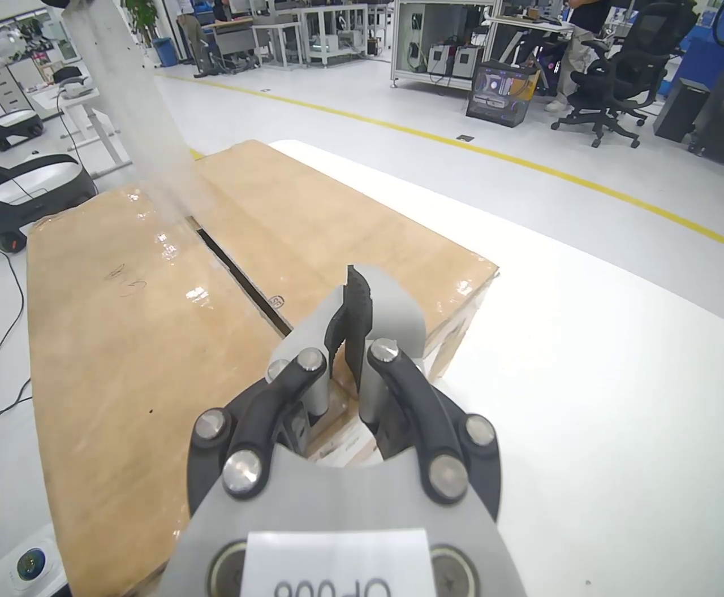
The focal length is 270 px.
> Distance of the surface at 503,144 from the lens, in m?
2.099 metres.
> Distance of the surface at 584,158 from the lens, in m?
1.927 metres.
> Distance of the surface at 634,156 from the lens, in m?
1.948 metres.
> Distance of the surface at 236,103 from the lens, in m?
3.055 metres.
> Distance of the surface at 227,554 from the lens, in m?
0.047 metres.
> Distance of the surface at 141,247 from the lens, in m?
0.180 metres.
